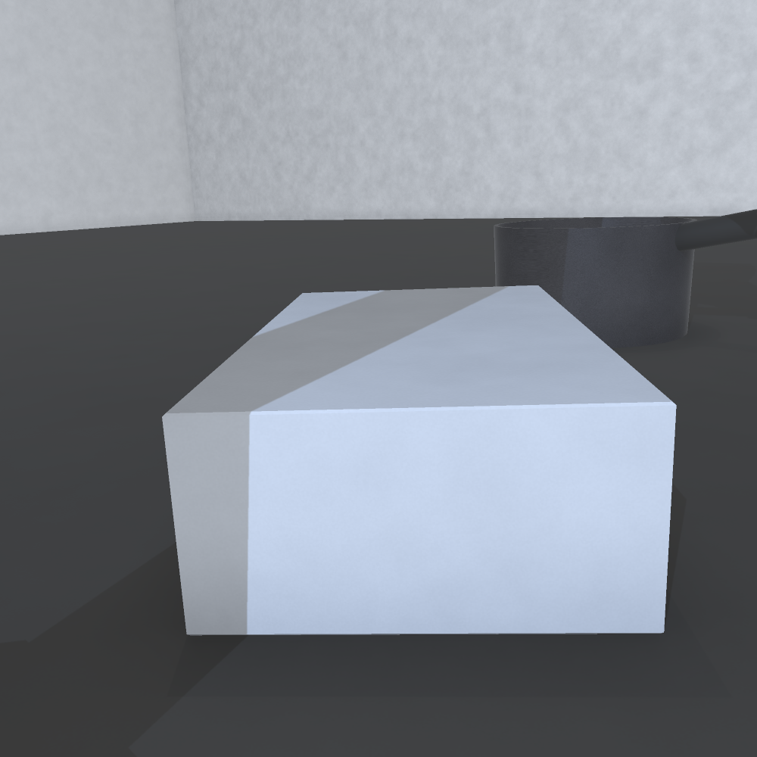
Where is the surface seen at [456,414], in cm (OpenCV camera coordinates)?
(2.2, 1.0, 21.4)

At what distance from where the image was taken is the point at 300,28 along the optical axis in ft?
11.168

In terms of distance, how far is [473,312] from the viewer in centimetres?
37.1

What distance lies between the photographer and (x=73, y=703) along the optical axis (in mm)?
207

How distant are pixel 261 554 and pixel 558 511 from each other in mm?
88

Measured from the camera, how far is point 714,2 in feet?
7.707

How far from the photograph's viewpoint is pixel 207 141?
3950 millimetres

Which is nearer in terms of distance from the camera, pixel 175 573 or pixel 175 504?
pixel 175 504

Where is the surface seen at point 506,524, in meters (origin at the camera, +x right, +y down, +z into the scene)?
(0.037, 0.042, 0.221)

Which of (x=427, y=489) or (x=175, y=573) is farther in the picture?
(x=175, y=573)

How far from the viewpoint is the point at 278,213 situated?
146.92 inches

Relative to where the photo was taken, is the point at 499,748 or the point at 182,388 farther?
the point at 182,388

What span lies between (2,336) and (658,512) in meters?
0.739

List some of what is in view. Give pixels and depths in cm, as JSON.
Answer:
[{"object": "pot", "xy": [616, 269], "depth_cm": 59.8}]

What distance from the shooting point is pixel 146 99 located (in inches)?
150.93

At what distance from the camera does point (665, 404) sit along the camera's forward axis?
0.210 m

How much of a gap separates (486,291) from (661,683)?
0.269 meters

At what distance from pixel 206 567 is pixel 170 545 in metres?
0.075
